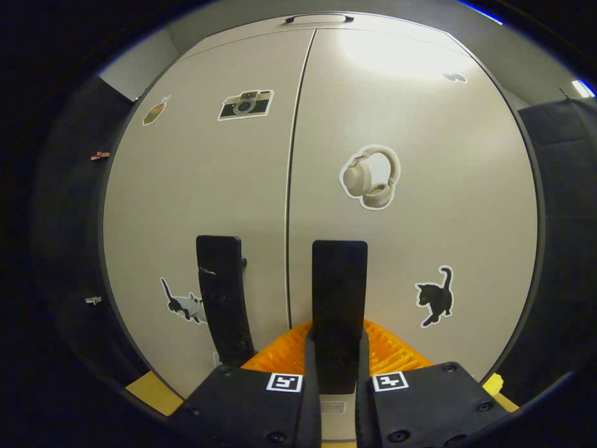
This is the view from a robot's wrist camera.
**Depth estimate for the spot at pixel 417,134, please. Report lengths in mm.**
138 millimetres.

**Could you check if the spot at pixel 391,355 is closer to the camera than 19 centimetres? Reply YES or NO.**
YES.

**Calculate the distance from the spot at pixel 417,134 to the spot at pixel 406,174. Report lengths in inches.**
1.9 inches.

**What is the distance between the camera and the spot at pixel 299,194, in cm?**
15.1 centimetres.

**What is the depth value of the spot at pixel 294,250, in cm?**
15.0 centimetres.

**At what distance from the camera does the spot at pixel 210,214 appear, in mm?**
166 millimetres.

